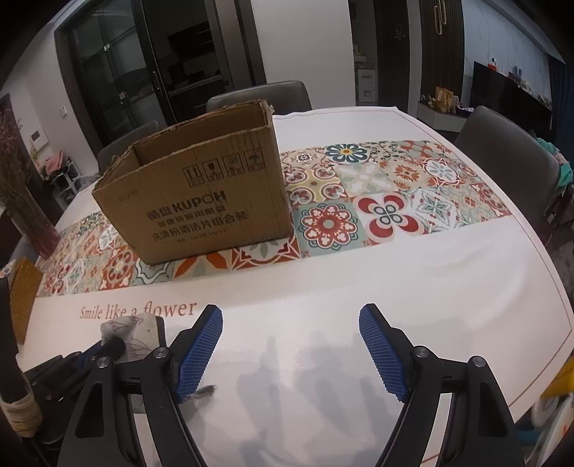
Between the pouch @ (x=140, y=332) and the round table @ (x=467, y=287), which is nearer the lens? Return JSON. {"estimate": "pouch"}
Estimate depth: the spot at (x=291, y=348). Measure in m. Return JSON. {"estimate_m": 0.207}
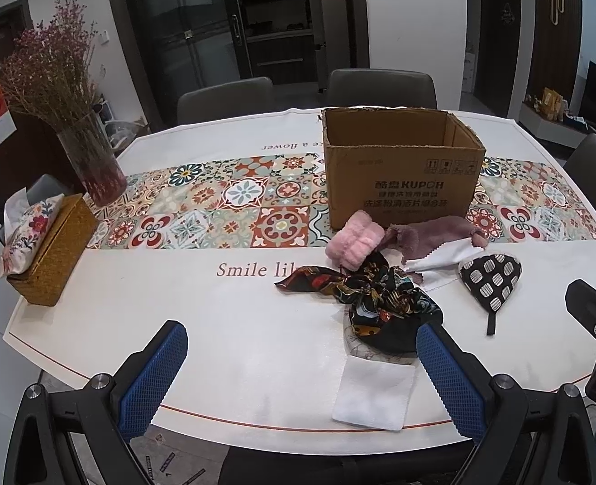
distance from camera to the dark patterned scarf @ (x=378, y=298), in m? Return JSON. {"estimate_m": 0.299}
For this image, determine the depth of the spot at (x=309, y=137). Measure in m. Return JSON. {"estimate_m": 0.695}
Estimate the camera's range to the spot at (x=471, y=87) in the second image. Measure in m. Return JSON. {"estimate_m": 2.850}
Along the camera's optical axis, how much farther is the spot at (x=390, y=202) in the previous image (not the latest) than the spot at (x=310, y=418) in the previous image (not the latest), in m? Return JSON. {"estimate_m": 0.160}
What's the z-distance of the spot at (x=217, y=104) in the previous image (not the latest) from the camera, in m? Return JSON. {"estimate_m": 0.646}
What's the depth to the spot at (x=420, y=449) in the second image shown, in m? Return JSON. {"estimate_m": 0.220}
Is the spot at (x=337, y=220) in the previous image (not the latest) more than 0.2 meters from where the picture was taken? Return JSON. {"estimate": true}
